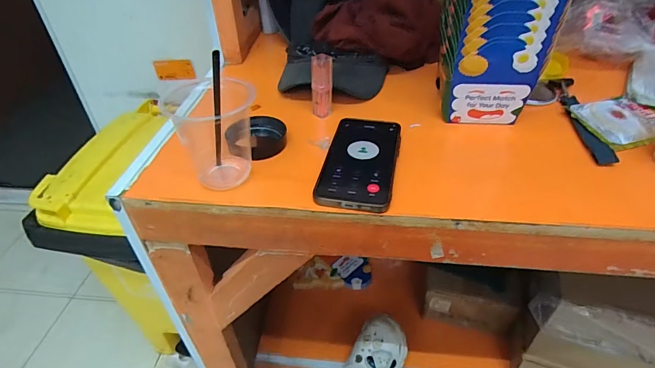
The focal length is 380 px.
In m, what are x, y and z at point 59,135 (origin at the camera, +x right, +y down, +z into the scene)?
(-1.270, -0.230, 1.825)

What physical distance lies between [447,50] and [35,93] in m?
1.926

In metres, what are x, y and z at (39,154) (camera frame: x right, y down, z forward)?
(-1.326, -0.136, 1.774)

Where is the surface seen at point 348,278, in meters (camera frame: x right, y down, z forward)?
(0.060, 0.272, 1.108)

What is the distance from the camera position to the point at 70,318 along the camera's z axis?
1.272 metres

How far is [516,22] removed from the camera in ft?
1.351

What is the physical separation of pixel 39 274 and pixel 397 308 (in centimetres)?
128.3

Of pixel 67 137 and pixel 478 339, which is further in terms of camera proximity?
pixel 67 137

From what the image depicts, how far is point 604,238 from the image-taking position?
0.378 m

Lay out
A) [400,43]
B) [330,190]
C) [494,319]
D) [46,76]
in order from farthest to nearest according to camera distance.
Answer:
[46,76], [494,319], [400,43], [330,190]

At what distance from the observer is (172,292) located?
20.08 inches

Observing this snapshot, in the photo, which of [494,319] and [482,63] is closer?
[482,63]

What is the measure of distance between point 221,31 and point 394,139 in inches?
14.09

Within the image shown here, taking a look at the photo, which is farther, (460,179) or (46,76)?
(46,76)

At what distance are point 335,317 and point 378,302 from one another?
0.126 m

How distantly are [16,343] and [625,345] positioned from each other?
5.257 feet

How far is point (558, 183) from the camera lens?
47.1cm

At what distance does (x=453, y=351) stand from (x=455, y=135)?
0.715 m

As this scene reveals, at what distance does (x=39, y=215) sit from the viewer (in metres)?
0.747

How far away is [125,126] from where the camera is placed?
92.3cm

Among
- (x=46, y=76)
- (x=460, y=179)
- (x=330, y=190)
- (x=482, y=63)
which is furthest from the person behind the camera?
(x=46, y=76)

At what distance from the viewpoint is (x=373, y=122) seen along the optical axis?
0.498m

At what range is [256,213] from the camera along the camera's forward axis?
400mm
